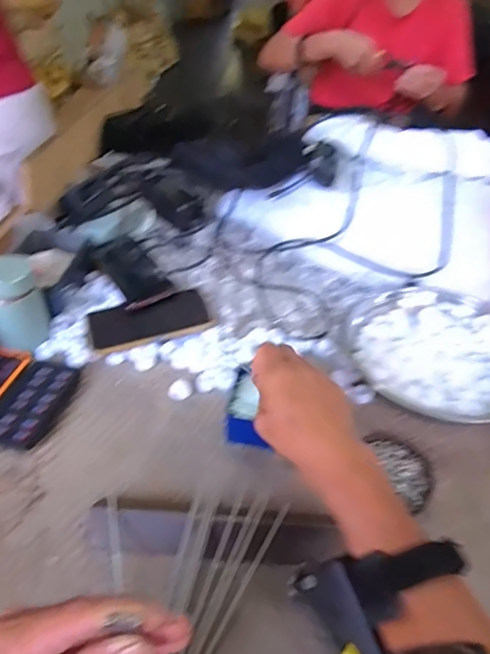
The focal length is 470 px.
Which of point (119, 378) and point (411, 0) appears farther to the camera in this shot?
point (411, 0)

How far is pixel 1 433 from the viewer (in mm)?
509

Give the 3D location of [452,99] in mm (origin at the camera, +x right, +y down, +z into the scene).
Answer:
(588, -650, 1361)

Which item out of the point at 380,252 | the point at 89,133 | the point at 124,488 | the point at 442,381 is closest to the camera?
the point at 124,488

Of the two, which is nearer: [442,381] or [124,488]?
[124,488]

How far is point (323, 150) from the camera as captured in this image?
0.727m

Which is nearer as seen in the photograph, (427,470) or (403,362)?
(427,470)

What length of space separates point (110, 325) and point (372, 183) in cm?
42.0

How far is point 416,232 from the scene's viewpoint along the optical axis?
0.653m

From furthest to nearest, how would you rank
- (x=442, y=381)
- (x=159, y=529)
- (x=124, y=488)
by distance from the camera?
1. (x=442, y=381)
2. (x=124, y=488)
3. (x=159, y=529)

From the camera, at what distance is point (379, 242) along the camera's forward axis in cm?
66.0

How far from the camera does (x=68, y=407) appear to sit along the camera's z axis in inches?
21.26

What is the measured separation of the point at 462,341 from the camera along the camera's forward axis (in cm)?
62.8

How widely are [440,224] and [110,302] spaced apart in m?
0.464

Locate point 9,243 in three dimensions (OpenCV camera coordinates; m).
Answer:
(-0.340, -0.120, 0.658)

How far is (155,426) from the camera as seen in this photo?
53.3 cm

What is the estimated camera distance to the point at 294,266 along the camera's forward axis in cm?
73.5

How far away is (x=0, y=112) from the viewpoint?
49.70 inches

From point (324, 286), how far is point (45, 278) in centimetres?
39.4

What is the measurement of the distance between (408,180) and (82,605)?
64.0cm

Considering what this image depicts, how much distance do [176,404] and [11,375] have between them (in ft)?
0.684

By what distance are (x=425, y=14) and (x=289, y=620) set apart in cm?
151.1

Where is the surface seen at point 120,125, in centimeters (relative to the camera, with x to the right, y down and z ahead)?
(-26.2, -42.1, 96.2)
